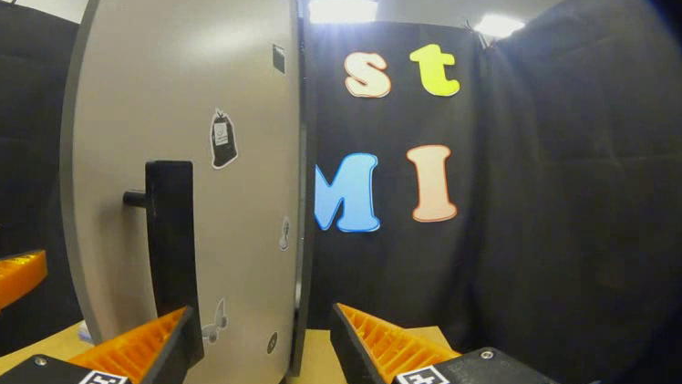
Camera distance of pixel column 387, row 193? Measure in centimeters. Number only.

96.0

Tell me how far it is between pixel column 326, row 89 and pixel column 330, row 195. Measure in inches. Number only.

16.8

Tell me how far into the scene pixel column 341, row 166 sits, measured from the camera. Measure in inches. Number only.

38.0

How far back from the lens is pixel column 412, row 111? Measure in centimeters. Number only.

98.2

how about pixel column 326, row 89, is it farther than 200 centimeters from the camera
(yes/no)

No.

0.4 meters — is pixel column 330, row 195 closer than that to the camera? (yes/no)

No.

